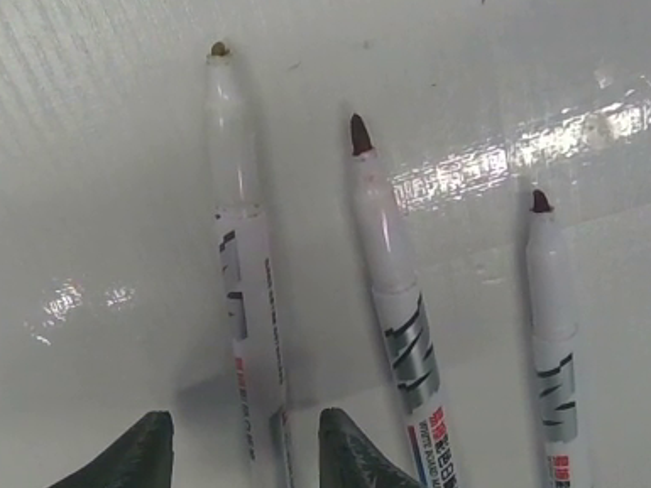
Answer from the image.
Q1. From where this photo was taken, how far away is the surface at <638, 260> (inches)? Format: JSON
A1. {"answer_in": 5.7}

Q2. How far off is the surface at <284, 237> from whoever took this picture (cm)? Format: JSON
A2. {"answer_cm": 13.6}

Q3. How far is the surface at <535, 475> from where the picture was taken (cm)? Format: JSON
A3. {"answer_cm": 16.8}

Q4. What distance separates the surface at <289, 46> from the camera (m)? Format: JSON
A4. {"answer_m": 0.121}

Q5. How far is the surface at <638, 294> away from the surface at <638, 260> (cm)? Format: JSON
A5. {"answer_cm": 0.8}

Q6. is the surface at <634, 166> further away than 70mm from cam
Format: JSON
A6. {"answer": true}

